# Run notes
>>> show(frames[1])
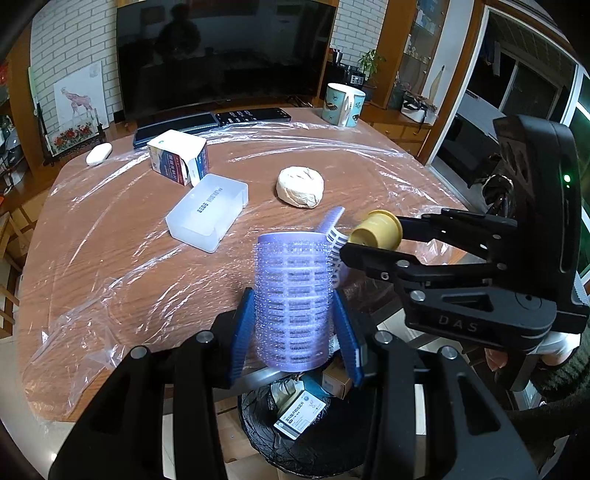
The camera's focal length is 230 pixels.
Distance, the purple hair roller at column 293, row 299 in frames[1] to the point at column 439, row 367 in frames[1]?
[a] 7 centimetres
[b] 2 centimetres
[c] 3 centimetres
[a] 7 centimetres

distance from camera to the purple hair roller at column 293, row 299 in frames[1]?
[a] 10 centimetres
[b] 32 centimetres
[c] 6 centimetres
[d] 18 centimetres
[a] 10 centimetres

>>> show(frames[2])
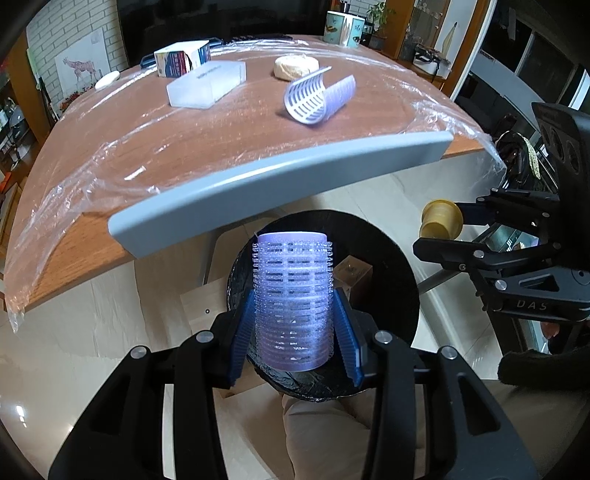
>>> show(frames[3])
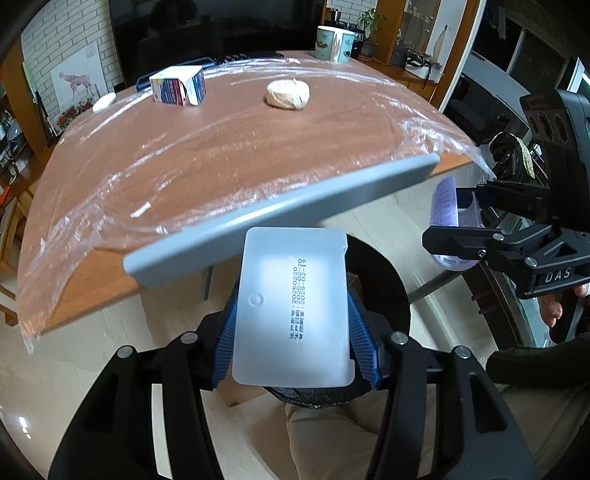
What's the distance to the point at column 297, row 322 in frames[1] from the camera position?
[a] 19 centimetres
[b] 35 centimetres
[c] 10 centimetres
[c] 10 centimetres

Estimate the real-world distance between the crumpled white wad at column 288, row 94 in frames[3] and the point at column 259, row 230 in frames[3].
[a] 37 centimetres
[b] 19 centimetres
[b] 19 centimetres

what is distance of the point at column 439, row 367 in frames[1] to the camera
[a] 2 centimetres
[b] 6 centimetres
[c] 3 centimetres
[b] 6 centimetres

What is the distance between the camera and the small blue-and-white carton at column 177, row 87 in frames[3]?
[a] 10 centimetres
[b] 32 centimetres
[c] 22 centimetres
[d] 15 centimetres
[c] 22 centimetres

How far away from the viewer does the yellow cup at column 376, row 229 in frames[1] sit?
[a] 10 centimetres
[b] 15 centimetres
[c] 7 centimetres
[b] 15 centimetres

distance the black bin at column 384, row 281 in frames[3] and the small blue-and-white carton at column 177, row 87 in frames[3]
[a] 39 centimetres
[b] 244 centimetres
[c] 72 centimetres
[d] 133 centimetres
[a] 39 centimetres

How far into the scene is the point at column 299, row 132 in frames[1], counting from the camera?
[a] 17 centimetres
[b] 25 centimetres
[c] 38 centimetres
[c] 38 centimetres

